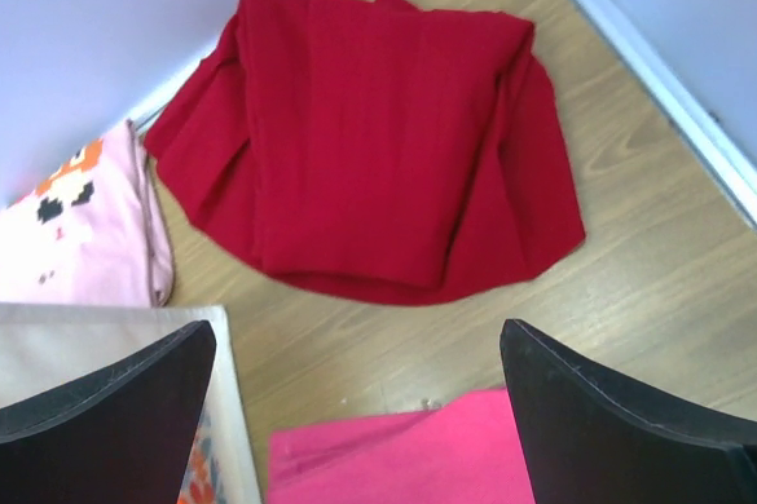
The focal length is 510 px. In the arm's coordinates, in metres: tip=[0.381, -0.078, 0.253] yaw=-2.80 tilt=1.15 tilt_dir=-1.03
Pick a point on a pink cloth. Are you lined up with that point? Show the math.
Pink cloth: at (425, 491)
Spot straight below the gripper: (498, 362)
Gap right in the image ≈ -0.049 m
Gap up in the image ≈ -0.085 m
Image right, in the arm's axes = (cos(yaw), sin(yaw)) = (cos(-2.80), sin(-2.80)) = (-0.942, -0.335)
Image up, in the arm's axes = (-sin(yaw), cos(yaw)) = (0.335, -0.942)
Move = gap right * image right + gap up * image up = -0.049 * (-0.942, -0.335) + (-0.085) * (0.335, -0.942) = (0.018, 0.096) m
New position = tip + move = (0.381, -0.078) + (0.018, 0.096) = (0.399, 0.018) m
Distance to move = sqrt(0.018^2 + 0.096^2) = 0.098 m
Lined up (within 0.02 m)? 0.098 >= 0.02, so no
